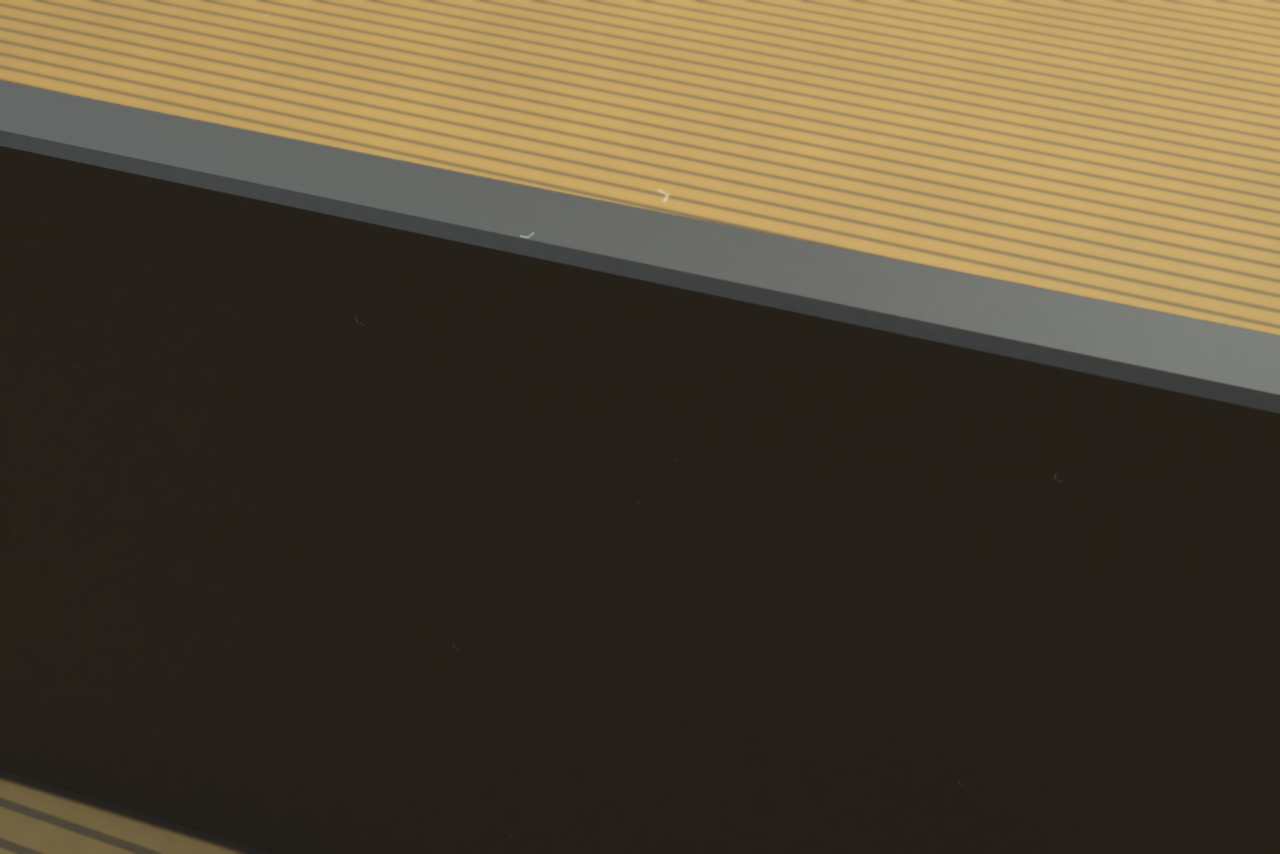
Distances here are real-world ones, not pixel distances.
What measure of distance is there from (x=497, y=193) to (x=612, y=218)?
11 mm

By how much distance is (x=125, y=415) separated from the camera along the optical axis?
0.586ft

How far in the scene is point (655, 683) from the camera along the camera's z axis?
192 millimetres

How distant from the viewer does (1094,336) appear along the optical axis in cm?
12.3

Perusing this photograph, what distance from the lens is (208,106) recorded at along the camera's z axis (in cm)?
54.4

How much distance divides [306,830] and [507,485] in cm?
15.2

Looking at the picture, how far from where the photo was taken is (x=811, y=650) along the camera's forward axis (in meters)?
0.173

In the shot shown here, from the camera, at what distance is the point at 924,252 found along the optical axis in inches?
19.24

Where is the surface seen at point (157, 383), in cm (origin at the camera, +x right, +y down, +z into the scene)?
(-5.3, -0.5, 17.0)

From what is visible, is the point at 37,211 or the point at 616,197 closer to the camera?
the point at 37,211

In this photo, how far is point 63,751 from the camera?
29.8 cm

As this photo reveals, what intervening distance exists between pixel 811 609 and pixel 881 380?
4.2 centimetres

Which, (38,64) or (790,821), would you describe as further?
(38,64)

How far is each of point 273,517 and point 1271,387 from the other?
0.117 m

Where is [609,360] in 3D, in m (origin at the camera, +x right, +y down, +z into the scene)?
(-0.003, -0.006, 0.141)

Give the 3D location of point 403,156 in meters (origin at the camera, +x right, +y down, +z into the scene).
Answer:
(-0.081, -0.092, 0.523)

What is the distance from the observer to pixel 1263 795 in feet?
0.550

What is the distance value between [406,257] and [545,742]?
0.332ft

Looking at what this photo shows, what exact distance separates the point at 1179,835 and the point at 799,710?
0.047m

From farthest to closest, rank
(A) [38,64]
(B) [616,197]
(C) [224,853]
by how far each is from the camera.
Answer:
(A) [38,64], (B) [616,197], (C) [224,853]

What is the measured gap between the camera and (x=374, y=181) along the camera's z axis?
0.137m

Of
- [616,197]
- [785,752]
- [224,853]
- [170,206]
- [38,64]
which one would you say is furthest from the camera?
[38,64]

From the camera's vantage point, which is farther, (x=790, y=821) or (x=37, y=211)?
(x=790, y=821)
